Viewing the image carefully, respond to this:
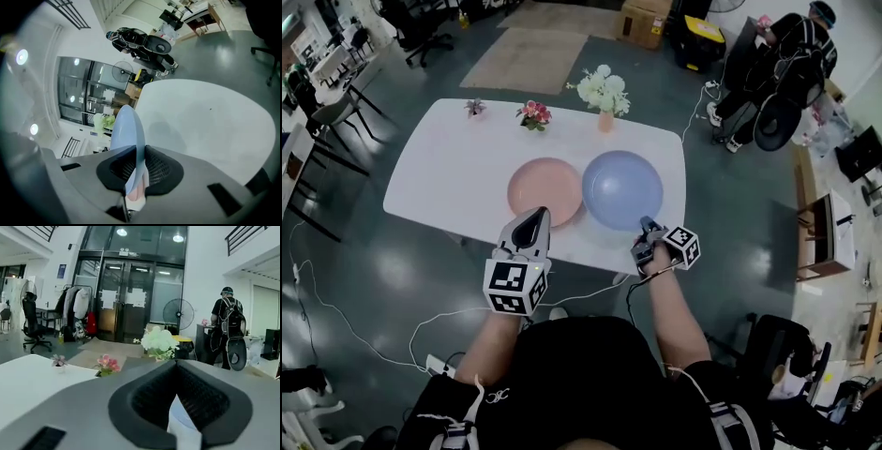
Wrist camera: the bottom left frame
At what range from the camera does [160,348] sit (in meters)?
0.558

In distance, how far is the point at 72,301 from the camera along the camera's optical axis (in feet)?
11.191

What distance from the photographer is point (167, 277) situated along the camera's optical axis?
3370 mm

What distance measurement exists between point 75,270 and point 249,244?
5.434m

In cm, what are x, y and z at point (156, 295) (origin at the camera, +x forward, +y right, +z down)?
(357.0, 48.1, -131.7)

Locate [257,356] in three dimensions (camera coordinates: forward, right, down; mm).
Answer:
(2607, 3474, 844)

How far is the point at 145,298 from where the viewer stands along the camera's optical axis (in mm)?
3614

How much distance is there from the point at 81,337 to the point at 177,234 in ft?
15.351

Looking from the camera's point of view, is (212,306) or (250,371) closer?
(250,371)

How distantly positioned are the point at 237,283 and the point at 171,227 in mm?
3227

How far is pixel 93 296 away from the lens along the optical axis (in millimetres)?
3763

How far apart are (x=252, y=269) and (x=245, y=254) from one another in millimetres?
1285

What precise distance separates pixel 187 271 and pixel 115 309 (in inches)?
102.51

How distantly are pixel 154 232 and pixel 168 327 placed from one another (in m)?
3.395

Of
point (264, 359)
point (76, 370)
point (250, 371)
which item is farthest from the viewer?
point (264, 359)

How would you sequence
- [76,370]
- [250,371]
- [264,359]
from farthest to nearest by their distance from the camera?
[264,359], [250,371], [76,370]

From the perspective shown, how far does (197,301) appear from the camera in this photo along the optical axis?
123.44 inches

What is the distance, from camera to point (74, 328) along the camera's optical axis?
145.93 inches

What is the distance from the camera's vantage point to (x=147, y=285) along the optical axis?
351.2 centimetres

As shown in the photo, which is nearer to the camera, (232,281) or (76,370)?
(76,370)

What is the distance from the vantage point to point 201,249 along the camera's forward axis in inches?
105.63

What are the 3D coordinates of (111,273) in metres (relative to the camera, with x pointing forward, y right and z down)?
(3.600, -1.052, -2.043)

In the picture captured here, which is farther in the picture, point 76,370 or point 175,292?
point 175,292
